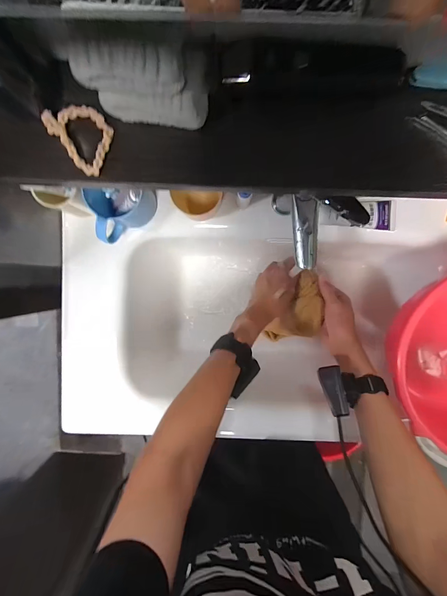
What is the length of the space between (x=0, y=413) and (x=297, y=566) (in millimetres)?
1588

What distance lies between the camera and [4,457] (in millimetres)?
1380

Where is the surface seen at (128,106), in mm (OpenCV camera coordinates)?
(-76, -154, 230)

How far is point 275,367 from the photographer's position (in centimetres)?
60.7

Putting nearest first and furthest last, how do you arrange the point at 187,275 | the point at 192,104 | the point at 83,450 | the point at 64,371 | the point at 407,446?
1. the point at 192,104
2. the point at 407,446
3. the point at 64,371
4. the point at 187,275
5. the point at 83,450

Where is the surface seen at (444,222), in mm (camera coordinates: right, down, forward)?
(398, -137, 517)

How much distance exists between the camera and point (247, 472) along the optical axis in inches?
18.48

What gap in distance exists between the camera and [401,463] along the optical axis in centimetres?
35.3

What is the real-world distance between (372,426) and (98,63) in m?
0.48

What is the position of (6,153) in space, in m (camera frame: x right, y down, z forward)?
(-0.289, -0.193, 0.381)

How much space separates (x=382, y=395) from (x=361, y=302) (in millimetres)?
287

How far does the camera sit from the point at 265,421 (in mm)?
543

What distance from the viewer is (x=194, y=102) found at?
0.23 metres

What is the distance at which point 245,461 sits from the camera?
1.579 ft

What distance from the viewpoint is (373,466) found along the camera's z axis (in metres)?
0.37

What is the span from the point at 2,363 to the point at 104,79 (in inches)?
59.67

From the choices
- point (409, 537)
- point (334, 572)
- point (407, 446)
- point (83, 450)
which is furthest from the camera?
point (83, 450)

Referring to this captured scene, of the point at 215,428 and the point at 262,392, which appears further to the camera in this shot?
the point at 262,392

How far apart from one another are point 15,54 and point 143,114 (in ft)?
0.31

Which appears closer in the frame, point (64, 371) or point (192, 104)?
point (192, 104)

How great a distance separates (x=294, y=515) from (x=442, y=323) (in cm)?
41.5

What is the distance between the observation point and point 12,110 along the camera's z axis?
1.189 feet
